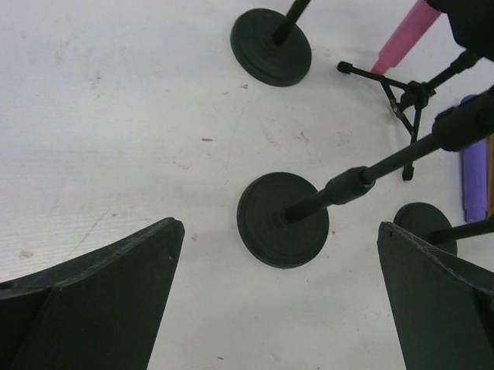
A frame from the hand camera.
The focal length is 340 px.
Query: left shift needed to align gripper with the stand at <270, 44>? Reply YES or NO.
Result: YES.
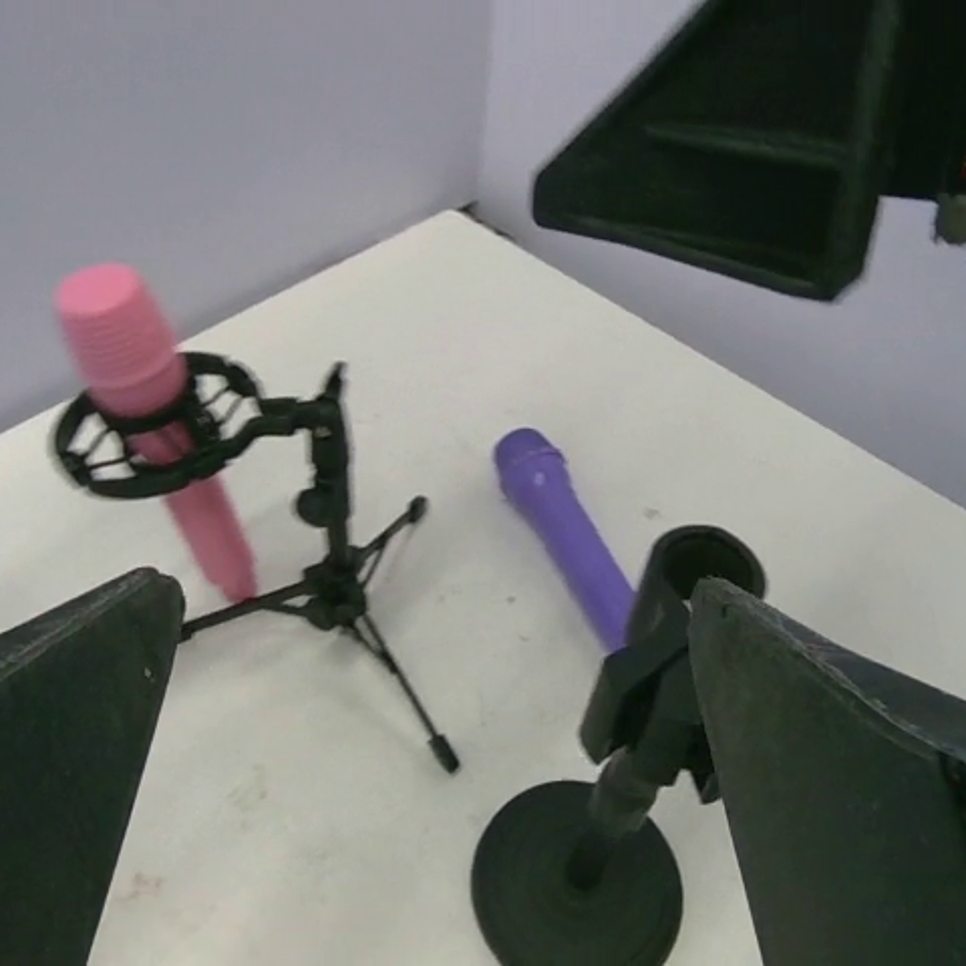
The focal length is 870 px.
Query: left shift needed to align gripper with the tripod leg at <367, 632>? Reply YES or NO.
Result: YES.
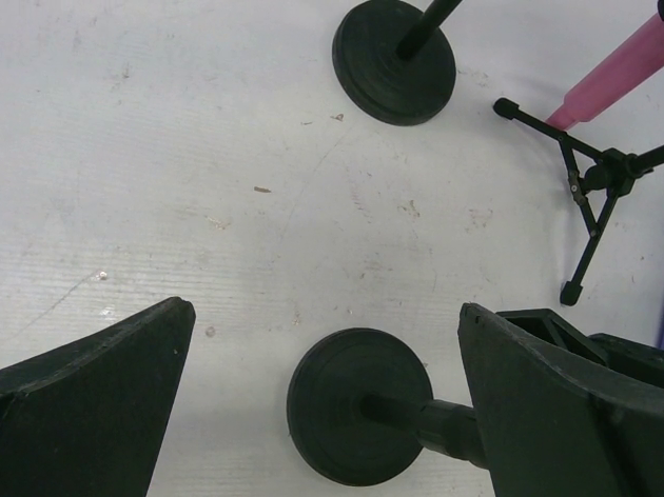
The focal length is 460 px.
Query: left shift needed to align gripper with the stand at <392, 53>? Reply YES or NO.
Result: NO.
